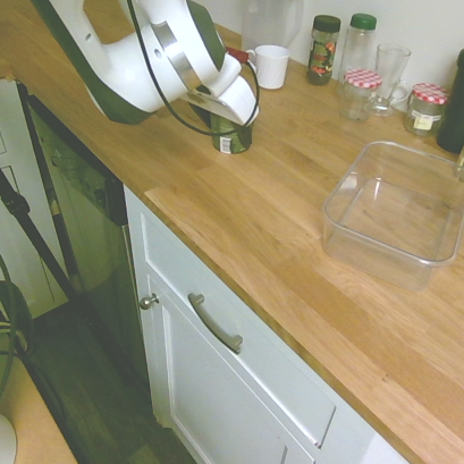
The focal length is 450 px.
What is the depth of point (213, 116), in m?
0.846
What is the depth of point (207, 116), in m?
0.832
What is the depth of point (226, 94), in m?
0.665
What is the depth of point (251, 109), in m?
0.700
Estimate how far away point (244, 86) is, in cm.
67.6
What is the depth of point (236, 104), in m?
0.675
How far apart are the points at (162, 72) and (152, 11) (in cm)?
7.7
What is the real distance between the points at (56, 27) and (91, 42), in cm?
3.9
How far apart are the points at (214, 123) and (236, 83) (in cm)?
19.5
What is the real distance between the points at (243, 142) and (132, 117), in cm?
27.4
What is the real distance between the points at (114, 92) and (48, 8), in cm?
12.5
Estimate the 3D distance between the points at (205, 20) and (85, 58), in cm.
15.1
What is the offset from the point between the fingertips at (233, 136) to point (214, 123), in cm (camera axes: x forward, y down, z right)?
0.6, -2.7, -3.5
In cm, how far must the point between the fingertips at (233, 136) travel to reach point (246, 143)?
5.2
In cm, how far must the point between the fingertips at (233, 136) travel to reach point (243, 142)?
5.3
